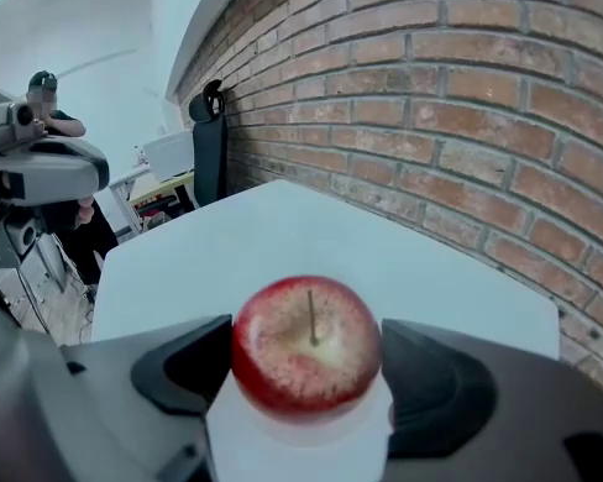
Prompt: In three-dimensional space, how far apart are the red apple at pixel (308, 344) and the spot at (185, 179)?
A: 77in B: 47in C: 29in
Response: B: 47in

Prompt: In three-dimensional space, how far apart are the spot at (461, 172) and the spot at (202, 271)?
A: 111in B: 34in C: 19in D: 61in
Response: C: 19in

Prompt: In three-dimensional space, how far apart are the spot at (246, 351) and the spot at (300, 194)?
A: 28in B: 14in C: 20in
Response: C: 20in

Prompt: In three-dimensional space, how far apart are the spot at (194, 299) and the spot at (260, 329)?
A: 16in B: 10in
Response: B: 10in

